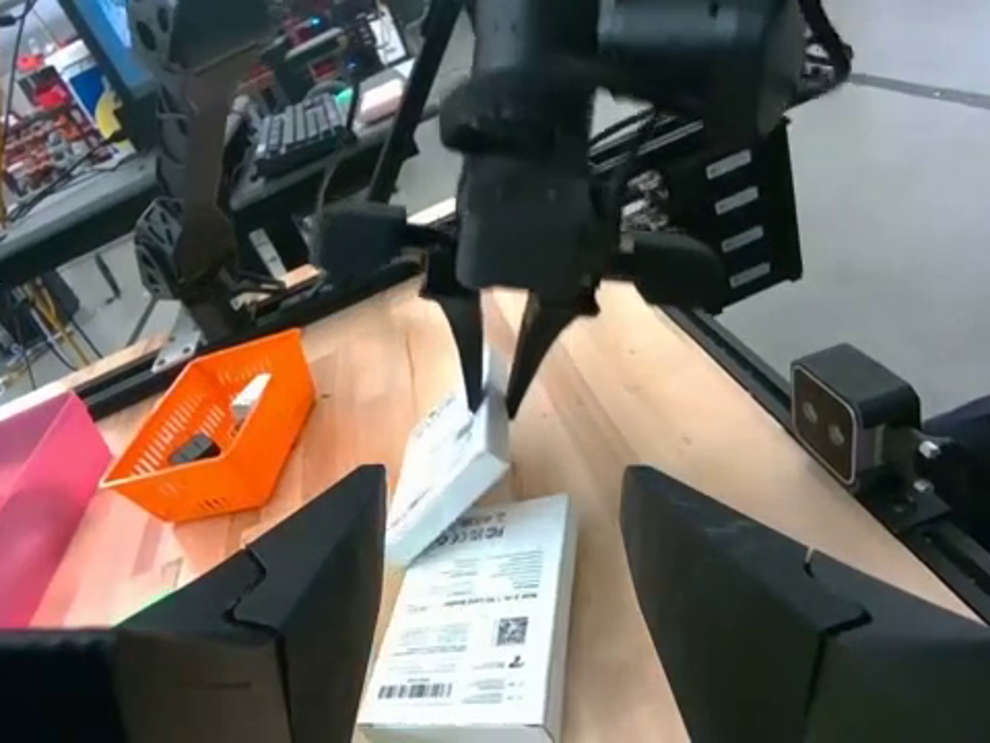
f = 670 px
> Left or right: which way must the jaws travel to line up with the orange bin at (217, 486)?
It's left for the orange bin at (217, 486).
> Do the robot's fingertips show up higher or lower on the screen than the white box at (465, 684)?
The robot's fingertips are higher in the image.
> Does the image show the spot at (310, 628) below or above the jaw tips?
In the image, the spot at (310, 628) is below the jaw tips.
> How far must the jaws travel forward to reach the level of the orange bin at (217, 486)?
Approximately 29.3cm.
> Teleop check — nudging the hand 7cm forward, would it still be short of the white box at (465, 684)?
yes
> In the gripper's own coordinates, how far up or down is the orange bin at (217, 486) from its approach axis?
Shift 16.2cm down.
